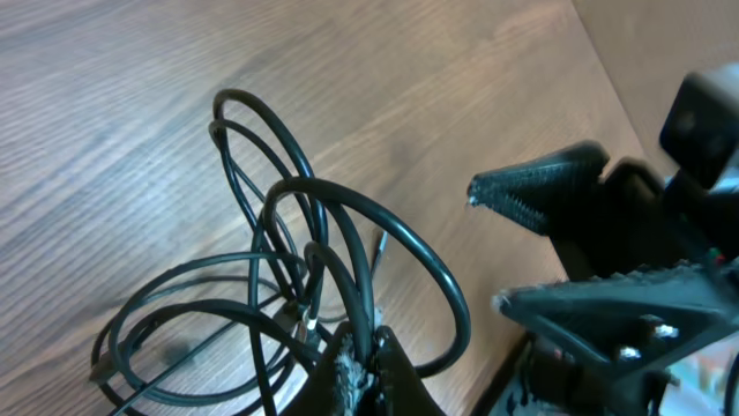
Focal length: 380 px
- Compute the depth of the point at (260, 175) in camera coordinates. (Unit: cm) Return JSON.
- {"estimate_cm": 37.7}
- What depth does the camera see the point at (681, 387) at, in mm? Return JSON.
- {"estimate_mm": 354}
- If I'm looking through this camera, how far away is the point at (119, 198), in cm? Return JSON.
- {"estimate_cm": 31.5}
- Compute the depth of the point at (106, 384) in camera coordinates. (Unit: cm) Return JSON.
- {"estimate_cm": 29.4}
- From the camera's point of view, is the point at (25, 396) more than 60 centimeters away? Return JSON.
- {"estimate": false}
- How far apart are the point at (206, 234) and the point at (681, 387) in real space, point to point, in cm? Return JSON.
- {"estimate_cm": 47.3}
